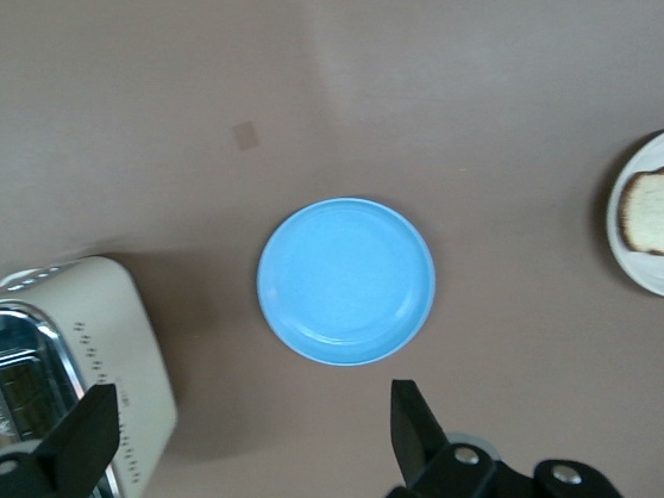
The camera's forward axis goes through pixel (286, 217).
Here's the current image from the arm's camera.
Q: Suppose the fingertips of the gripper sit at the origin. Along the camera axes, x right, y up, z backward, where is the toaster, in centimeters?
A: -18.2, -3.4, -22.5
